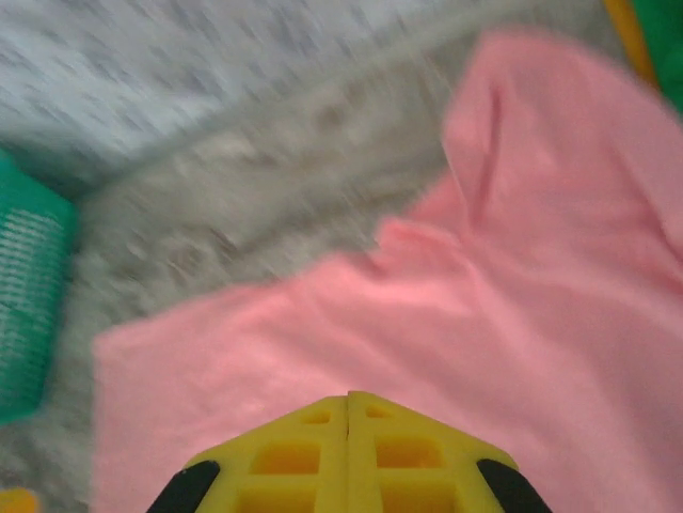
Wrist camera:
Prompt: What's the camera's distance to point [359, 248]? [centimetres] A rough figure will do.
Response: 31 cm from the camera.

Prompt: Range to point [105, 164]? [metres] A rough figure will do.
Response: Point [105, 164] sits about 0.57 m away.

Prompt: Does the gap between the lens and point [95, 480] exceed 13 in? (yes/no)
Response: Yes.

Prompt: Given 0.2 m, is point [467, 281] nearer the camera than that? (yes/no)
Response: No.

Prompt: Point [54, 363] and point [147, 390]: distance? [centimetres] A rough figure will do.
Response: Roughly 20 cm in a straight line.

